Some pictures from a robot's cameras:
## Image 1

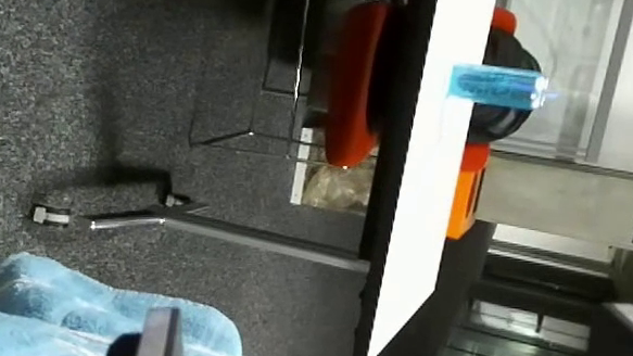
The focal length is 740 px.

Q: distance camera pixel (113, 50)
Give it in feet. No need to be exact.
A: 5ft
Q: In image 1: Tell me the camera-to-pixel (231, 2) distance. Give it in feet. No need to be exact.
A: 7ft
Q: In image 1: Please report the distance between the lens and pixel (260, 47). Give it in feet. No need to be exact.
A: 8ft
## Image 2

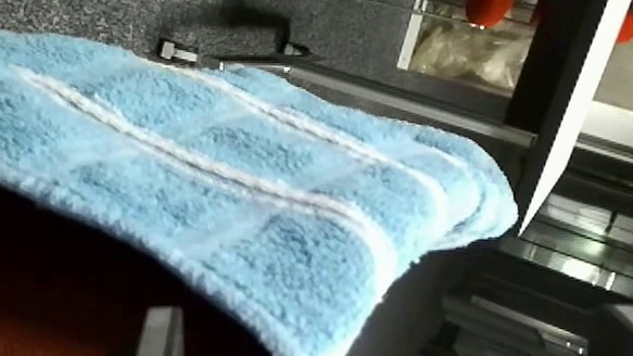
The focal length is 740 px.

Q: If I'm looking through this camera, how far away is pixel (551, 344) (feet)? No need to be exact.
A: 22ft
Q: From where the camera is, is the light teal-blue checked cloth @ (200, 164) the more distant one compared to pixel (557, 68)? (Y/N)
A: N
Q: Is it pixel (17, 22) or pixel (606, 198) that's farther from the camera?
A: pixel (606, 198)
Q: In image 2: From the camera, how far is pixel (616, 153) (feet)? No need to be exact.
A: 23ft
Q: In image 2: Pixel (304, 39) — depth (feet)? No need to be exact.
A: 7ft
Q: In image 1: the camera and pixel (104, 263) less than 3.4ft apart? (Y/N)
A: N
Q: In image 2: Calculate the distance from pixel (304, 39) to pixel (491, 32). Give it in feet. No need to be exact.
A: 3ft
